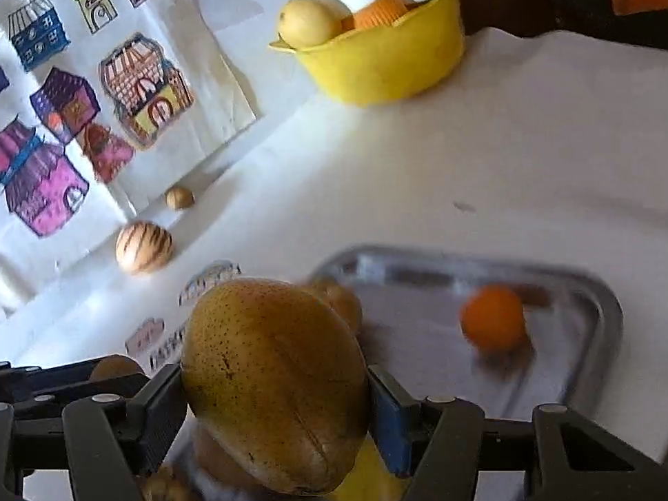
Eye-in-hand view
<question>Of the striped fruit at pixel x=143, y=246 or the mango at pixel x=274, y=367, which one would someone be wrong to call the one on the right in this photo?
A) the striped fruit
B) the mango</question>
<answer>A)</answer>
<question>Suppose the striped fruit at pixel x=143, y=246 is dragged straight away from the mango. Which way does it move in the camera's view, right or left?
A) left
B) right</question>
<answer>A)</answer>
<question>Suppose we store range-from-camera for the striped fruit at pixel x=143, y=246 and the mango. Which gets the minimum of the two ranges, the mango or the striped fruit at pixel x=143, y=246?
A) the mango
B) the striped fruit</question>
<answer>A)</answer>
